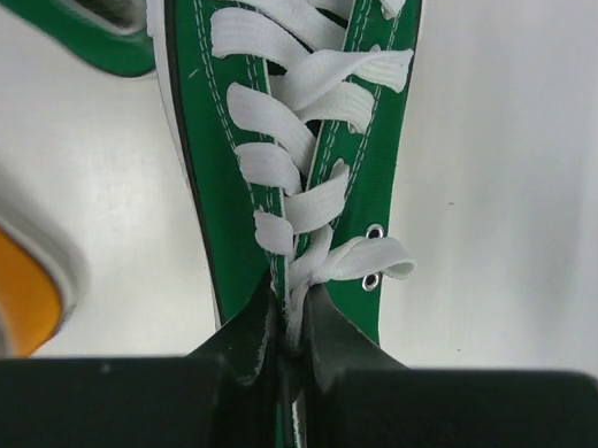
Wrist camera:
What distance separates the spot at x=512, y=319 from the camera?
about 14.2 inches
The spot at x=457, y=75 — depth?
about 12.0 inches
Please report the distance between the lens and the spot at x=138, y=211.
about 11.5 inches
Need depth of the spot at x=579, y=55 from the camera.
about 12.5 inches
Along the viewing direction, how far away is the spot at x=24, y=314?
about 9.3 inches
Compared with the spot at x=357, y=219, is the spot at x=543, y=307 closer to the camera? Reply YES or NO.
NO
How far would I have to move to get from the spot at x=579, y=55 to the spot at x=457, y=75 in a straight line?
about 3.7 inches
